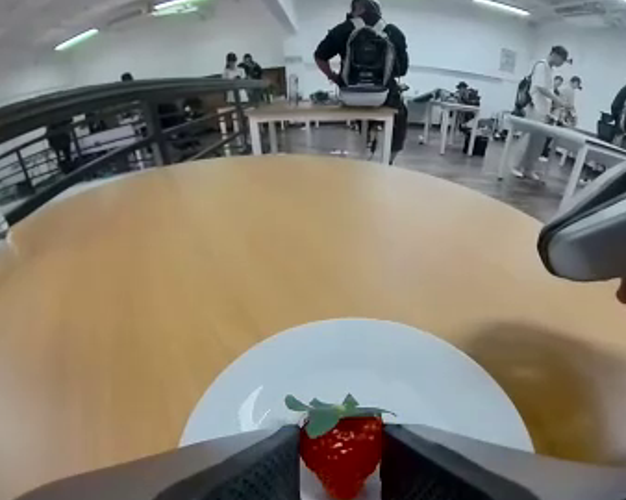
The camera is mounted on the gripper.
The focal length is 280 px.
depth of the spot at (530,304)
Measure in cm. 17.3cm
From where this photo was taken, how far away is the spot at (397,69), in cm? 192.6cm
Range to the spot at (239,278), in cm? 22.0cm
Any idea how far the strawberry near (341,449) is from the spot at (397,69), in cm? 242.9cm
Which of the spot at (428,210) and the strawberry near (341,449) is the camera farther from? The spot at (428,210)
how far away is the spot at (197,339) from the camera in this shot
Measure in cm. 16.7cm
